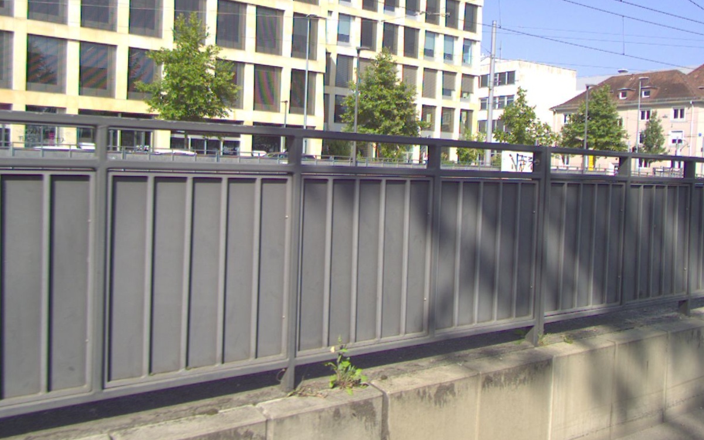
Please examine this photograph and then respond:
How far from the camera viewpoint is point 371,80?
34.0m

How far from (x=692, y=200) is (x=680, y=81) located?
6028 cm

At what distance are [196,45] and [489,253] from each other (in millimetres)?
28026

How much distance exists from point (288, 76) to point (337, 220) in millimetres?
38595

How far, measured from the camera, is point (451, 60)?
62.4 meters

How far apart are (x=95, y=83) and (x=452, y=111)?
134ft

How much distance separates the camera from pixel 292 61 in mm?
39020

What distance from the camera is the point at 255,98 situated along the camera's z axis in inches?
1497

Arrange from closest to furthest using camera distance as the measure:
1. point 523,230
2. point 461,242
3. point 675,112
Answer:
point 461,242
point 523,230
point 675,112

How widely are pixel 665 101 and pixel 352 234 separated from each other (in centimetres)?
8453

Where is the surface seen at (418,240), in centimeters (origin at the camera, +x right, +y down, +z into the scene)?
(28, 8, 254)

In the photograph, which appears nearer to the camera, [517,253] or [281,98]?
[517,253]

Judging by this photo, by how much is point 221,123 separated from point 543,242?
117 feet

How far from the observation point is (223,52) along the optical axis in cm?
3597

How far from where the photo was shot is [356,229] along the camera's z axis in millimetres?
2326

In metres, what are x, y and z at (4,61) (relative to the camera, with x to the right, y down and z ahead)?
(-18.64, -8.10, 29.21)

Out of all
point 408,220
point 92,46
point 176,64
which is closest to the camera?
point 408,220

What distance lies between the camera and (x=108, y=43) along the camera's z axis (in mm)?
32160

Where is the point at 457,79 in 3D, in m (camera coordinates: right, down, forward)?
(11.51, -14.85, 63.53)

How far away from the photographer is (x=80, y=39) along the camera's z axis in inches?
1226

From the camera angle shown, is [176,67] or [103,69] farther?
[103,69]

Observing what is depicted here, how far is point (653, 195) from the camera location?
23779 mm

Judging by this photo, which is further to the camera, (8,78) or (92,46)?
(92,46)
